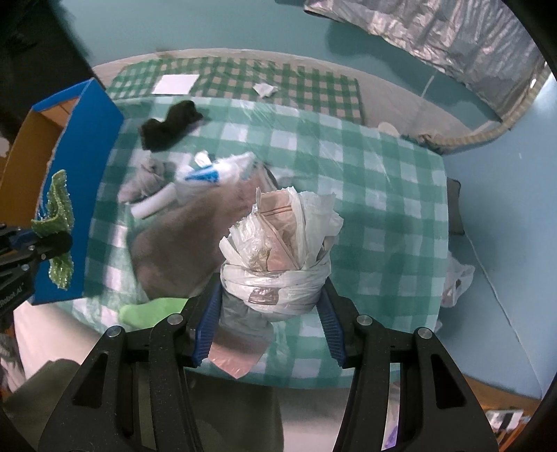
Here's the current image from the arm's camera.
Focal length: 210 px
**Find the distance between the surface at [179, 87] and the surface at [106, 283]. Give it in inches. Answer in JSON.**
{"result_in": 30.9}

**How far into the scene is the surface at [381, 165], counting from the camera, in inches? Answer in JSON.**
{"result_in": 11.2}

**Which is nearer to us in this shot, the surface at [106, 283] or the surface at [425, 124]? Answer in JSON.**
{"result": "surface at [106, 283]"}

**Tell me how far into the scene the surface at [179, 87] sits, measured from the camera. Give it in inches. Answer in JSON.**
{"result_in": 26.6}

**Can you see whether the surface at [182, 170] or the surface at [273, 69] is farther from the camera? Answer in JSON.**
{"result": "surface at [273, 69]"}

